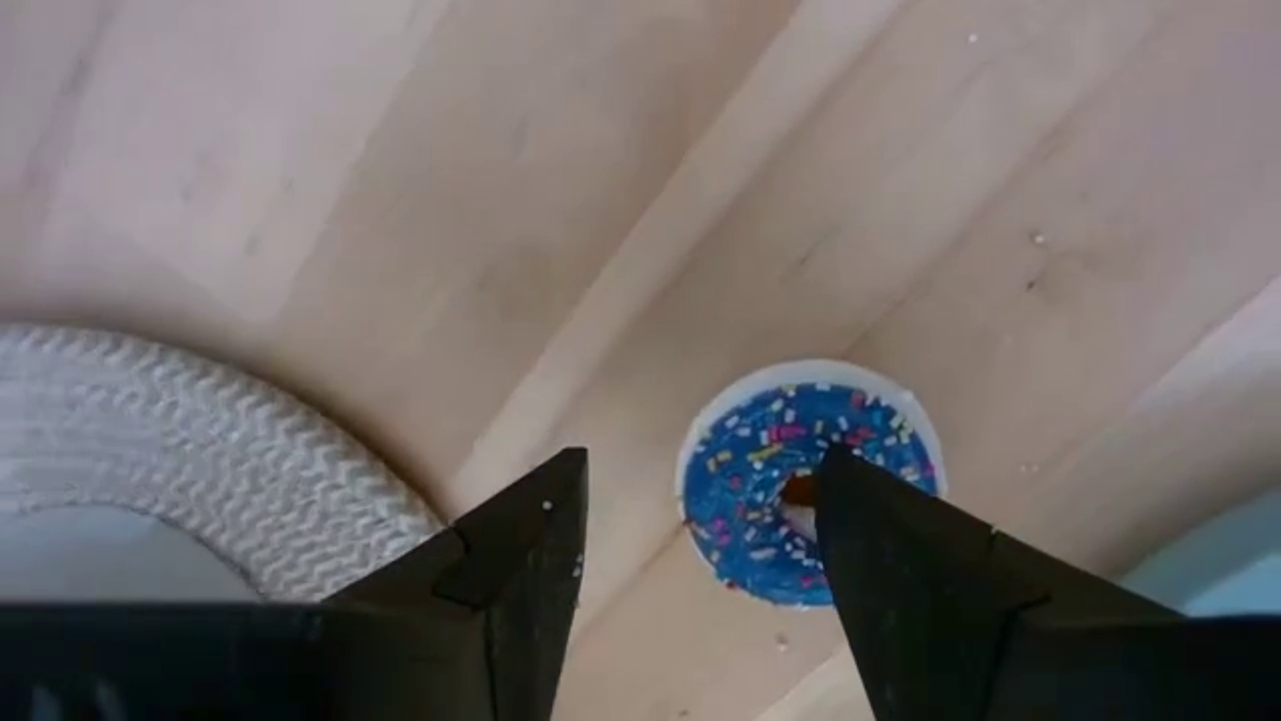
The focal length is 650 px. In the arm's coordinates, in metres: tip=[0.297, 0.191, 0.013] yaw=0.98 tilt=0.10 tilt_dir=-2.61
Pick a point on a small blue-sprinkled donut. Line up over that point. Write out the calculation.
Small blue-sprinkled donut: at (805, 507)
Spot straight below the gripper: (706, 466)
Gap right in the picture: about 0.018 m
Gap up in the picture: about -0.007 m
Picture right, in the arm's axes = (cos(yaw), sin(yaw)) = (cos(0.98), sin(0.98)) = (0.557, 0.830)
Picture up, in the arm's axes = (-sin(yaw), cos(yaw)) = (-0.830, 0.557)
Move = gap right * picture right + gap up * picture up = 0.018 * (0.557, 0.830) + (-0.007) * (-0.830, 0.557) = (0.016, 0.011) m
Target = tip + move = (0.297, 0.191) + (0.016, 0.011) = (0.313, 0.202) m
Length of the move = sqrt(0.016^2 + 0.011^2) = 0.019 m
Already lined up (within 0.02 m)? 0.019 < 0.02, so yes
